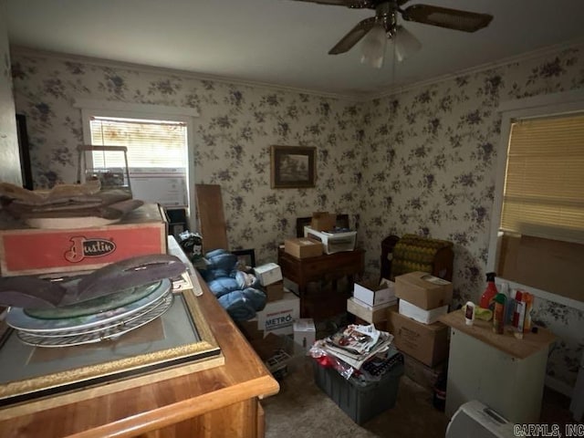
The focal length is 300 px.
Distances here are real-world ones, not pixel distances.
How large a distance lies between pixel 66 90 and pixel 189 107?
0.90 m

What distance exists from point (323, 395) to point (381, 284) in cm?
106

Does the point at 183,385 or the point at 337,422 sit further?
the point at 337,422

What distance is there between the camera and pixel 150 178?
2.70m

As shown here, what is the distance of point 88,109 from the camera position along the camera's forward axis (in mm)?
2391

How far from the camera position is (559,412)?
2006mm

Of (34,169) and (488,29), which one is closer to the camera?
(488,29)

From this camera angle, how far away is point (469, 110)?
8.50 feet

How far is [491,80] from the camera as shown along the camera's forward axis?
2426 mm

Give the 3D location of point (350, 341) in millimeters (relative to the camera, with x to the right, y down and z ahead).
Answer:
(394, 821, 2029)

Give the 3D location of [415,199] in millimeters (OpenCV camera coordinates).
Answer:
(1266, -201, 3105)

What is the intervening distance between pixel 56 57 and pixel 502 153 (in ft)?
11.4

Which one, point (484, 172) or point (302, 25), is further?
point (484, 172)

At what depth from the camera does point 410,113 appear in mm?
3084

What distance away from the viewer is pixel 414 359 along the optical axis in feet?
7.48

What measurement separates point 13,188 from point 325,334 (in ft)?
9.13

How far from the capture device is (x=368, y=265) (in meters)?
3.73

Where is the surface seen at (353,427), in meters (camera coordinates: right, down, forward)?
(0.38, 1.29, 1.87)

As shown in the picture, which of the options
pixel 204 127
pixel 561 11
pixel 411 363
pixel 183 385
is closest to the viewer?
pixel 183 385

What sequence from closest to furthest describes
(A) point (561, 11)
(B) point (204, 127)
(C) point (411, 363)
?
(A) point (561, 11)
(C) point (411, 363)
(B) point (204, 127)

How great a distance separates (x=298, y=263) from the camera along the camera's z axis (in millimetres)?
2914

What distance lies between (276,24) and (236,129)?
4.28 ft

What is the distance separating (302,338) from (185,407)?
2.30 metres
